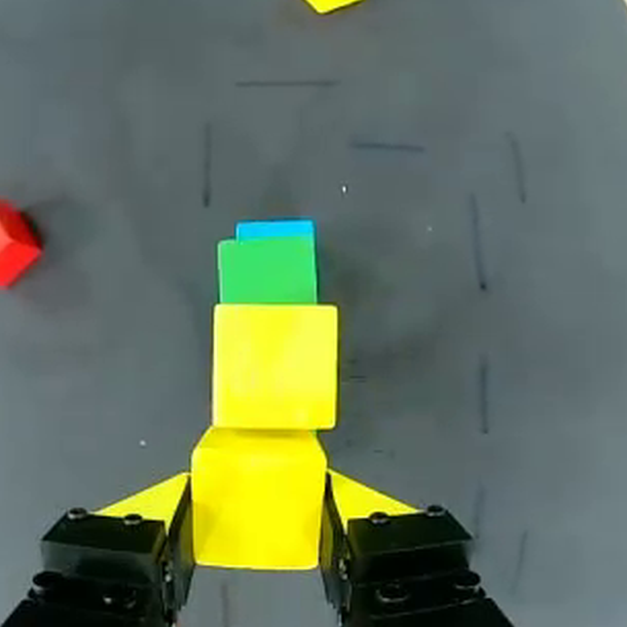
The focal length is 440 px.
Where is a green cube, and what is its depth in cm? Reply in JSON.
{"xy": [262, 272], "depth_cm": 13.5}
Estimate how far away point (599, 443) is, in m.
0.190
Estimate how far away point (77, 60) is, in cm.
20.0
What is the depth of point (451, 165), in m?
0.197
